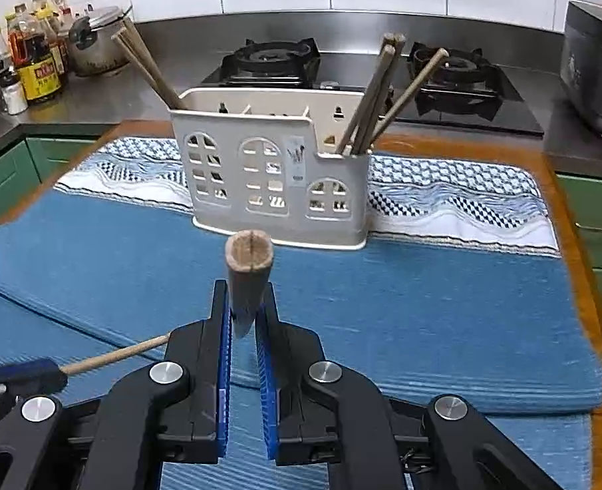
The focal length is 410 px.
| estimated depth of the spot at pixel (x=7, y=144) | 799 millimeters |
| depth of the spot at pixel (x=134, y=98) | 865 millimeters |
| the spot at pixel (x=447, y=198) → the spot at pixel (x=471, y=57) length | 579 millimeters |
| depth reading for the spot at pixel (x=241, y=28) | 1058 millimeters |
